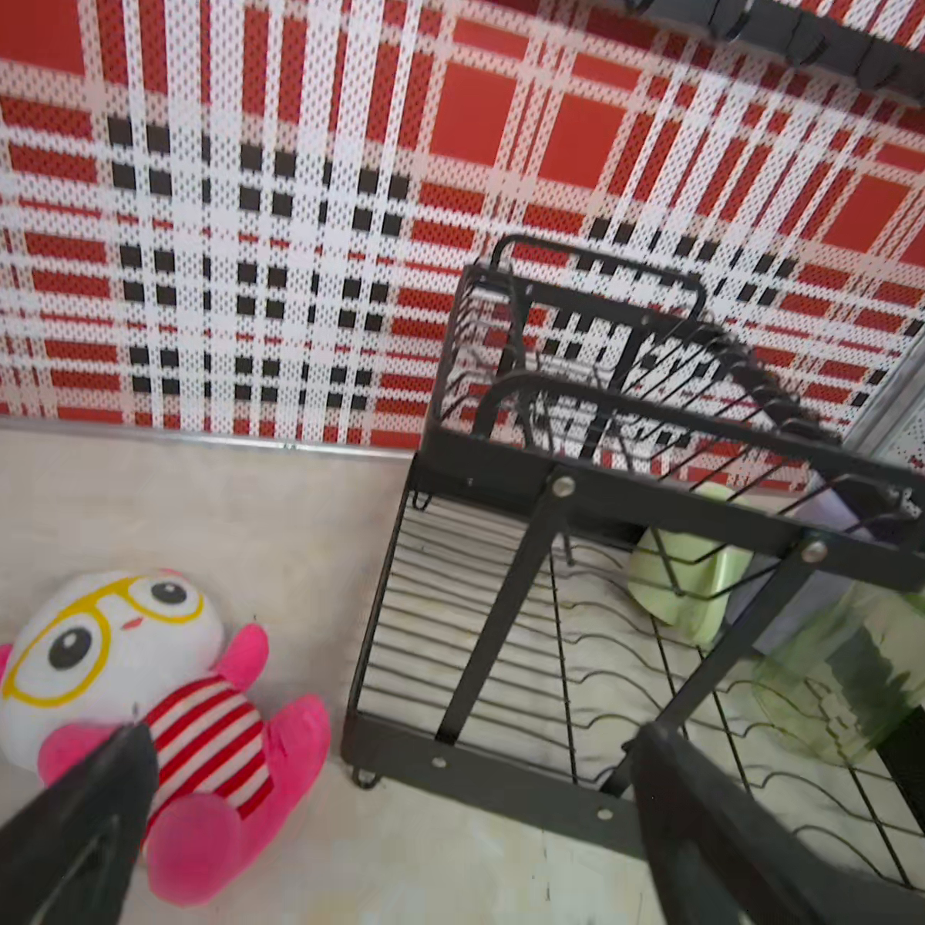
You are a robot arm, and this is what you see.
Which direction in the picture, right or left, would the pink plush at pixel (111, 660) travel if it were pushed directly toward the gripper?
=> right
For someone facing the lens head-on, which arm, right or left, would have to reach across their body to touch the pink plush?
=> left
